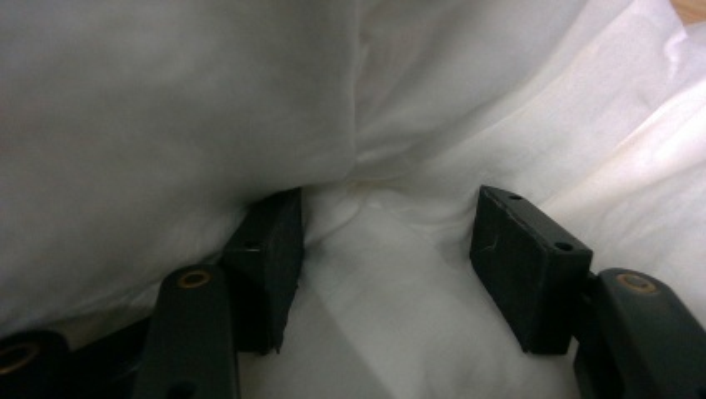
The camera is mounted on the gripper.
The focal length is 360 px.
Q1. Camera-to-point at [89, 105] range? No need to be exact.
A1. 6 cm.

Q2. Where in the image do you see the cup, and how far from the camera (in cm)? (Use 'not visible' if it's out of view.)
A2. not visible

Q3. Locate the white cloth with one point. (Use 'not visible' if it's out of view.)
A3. [375, 316]

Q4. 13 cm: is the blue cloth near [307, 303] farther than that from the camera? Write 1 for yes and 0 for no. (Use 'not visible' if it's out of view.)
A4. not visible

